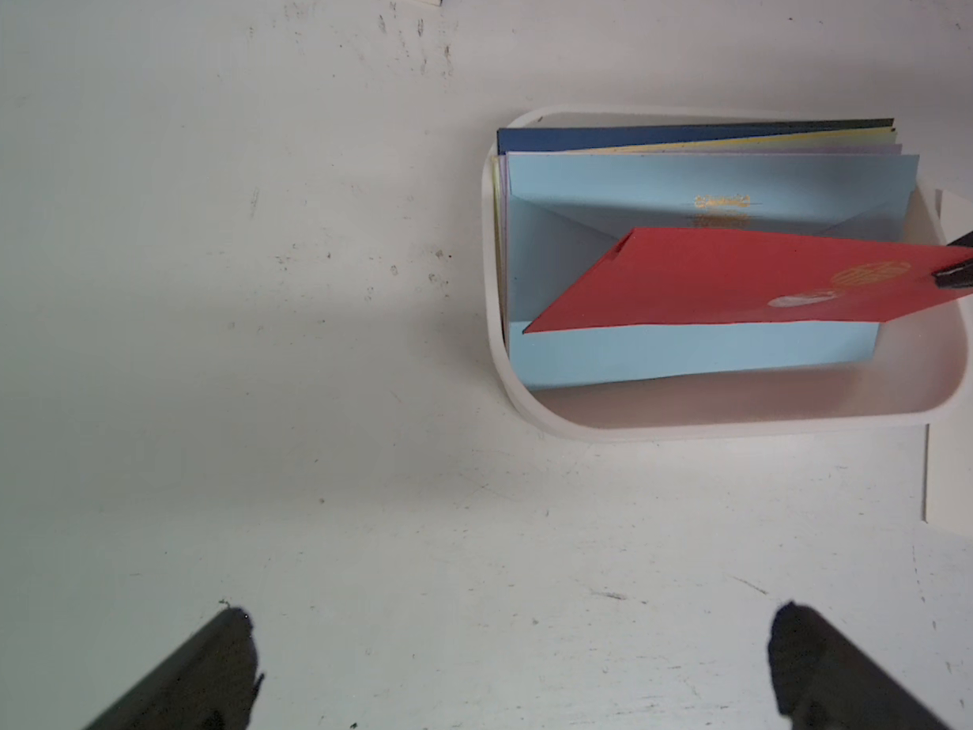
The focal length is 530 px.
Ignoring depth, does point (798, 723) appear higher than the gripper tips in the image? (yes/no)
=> No.
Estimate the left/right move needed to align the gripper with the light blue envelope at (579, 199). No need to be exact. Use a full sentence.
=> The off-center distance of the light blue envelope at (579, 199) from the gripper centerline is 1 inch to the right.
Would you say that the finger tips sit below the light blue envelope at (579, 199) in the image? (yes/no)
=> Yes.
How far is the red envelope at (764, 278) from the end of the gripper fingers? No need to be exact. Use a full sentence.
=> From the end effector fingertips to the red envelope at (764, 278) it is 6 inches.
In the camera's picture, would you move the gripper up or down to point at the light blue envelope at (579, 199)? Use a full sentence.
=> In image space, the end effector points at the light blue envelope at (579, 199) after moving up.
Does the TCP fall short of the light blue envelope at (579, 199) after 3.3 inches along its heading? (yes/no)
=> Yes
